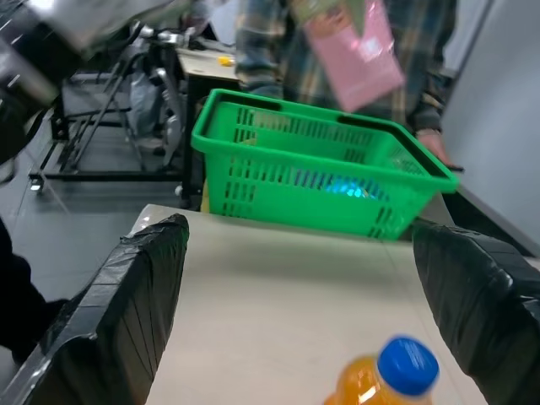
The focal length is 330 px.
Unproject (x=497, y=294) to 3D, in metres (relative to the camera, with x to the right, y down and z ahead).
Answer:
(0.045, 0.018, 0.064)

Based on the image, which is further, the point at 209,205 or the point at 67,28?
the point at 209,205

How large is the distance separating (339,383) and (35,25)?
1.065ft

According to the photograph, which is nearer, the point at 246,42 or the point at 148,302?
the point at 148,302

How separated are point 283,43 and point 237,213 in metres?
0.430

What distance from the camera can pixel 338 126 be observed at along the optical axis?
69.2 centimetres

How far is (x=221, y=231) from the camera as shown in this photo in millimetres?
467

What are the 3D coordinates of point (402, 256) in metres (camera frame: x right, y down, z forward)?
(0.203, 0.080, 0.497)

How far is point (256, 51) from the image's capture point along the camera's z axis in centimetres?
71.2

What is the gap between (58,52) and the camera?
0.260m

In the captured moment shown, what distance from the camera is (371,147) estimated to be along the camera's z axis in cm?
71.5

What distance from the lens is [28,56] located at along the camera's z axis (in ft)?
0.829

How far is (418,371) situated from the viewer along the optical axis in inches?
6.06

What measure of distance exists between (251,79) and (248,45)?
0.230 ft

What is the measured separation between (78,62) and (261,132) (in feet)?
1.478

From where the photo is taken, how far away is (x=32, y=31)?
0.811 feet

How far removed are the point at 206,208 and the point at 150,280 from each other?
1.516 feet

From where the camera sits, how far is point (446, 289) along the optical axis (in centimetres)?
8.2

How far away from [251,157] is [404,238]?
0.284 m

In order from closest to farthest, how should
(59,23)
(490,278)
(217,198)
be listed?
(490,278)
(59,23)
(217,198)

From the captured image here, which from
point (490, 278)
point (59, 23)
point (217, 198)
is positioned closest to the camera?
point (490, 278)

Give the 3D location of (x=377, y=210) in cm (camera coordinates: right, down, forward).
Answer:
(16.7, 1.2, 50.0)

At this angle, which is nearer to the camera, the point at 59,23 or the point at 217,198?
the point at 59,23
